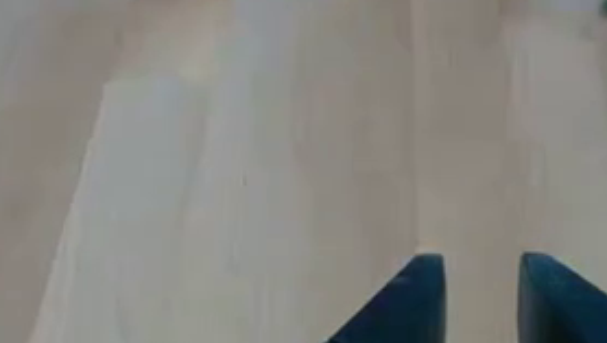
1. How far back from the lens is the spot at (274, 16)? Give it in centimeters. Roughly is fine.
36 centimeters
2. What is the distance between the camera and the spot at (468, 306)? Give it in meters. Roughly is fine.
0.27 meters
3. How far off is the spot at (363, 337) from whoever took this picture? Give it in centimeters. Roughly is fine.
8 centimeters
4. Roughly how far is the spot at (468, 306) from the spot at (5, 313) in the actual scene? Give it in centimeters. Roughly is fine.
17 centimeters
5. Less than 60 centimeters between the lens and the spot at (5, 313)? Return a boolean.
true
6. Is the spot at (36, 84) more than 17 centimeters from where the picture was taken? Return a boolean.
true
